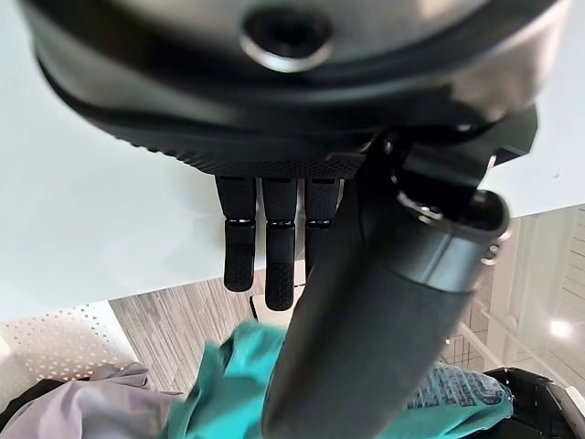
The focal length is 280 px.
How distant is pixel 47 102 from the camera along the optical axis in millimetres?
155

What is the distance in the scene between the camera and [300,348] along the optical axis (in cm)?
9.0

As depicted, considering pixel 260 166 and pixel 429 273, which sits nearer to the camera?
pixel 429 273

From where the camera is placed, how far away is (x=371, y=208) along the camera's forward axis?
7.1 centimetres

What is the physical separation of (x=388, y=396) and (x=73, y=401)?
35.7 cm

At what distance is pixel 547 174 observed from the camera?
232 millimetres

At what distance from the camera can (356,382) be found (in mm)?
81

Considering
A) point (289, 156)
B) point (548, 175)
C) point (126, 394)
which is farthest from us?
point (126, 394)

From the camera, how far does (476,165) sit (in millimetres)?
64

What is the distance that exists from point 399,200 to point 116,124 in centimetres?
7.3

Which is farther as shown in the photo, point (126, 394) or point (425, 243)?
point (126, 394)

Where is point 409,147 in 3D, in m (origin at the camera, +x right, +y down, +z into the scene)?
(0.027, -0.021, 0.071)

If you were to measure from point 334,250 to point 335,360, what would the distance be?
1.32 inches

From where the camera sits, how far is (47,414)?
0.270 m

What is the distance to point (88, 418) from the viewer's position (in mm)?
288

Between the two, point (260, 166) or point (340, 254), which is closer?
point (340, 254)

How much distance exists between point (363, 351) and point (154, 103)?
0.261 feet

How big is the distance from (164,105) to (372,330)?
0.237 feet

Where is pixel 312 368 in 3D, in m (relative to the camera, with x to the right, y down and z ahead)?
(0.002, 0.043, 0.087)

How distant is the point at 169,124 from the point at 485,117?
2.92 inches

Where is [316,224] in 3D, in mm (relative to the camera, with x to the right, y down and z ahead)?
(7, -4, 179)

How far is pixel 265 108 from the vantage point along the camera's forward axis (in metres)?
0.061

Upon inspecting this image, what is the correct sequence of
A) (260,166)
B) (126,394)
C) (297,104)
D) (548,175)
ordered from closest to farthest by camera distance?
1. (297,104)
2. (260,166)
3. (548,175)
4. (126,394)
